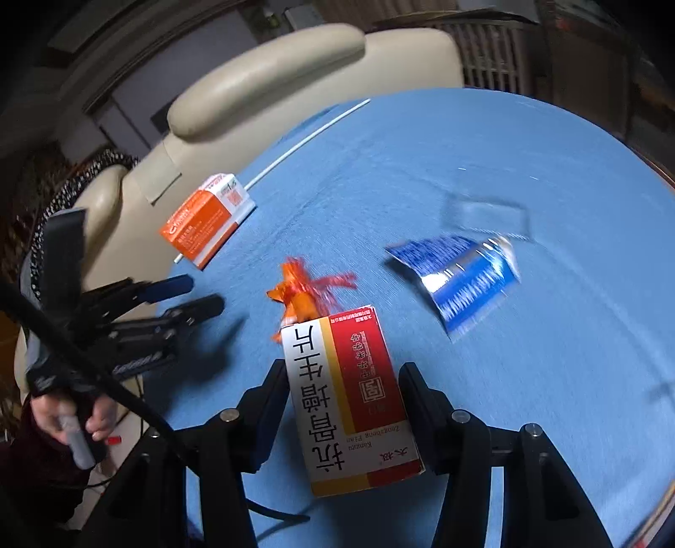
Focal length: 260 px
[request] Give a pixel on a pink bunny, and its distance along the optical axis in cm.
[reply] Not in view.
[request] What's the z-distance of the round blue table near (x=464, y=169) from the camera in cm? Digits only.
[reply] 23.4
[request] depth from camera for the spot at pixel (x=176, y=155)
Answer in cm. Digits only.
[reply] 44.1
